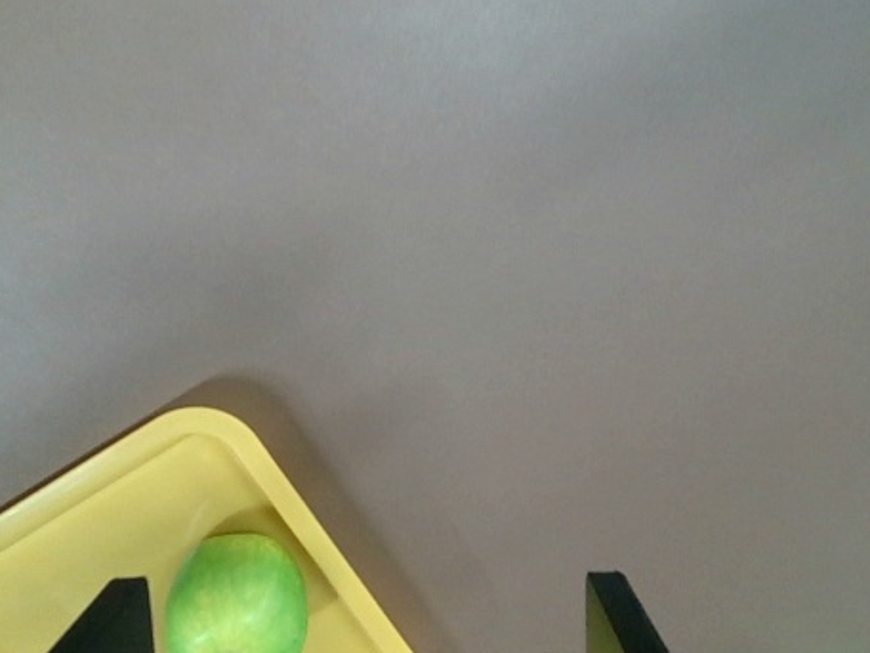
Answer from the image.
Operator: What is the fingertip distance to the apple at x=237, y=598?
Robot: 23.7 centimeters
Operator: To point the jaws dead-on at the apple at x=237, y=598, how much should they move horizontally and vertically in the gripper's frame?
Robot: 7.9 centimeters to the left / 10.4 centimeters down
